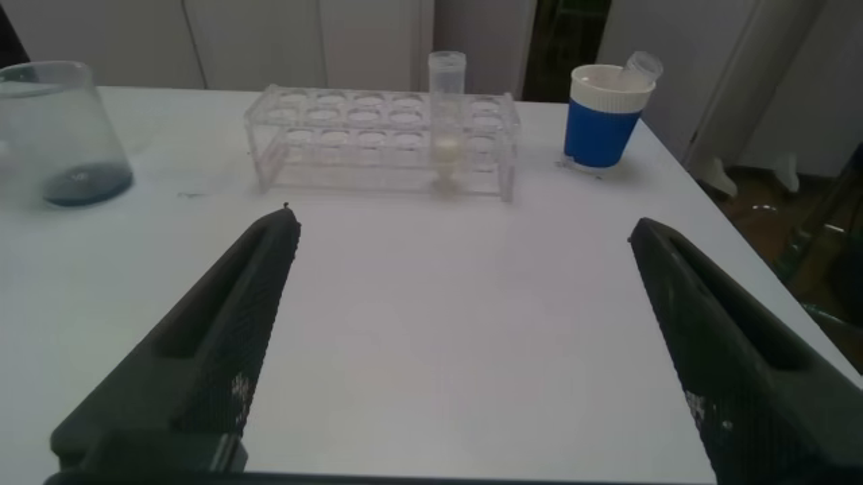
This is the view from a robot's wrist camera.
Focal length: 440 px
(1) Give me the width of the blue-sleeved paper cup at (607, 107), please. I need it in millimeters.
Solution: About 67mm
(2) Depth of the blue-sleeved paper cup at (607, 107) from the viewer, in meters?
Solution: About 0.405m
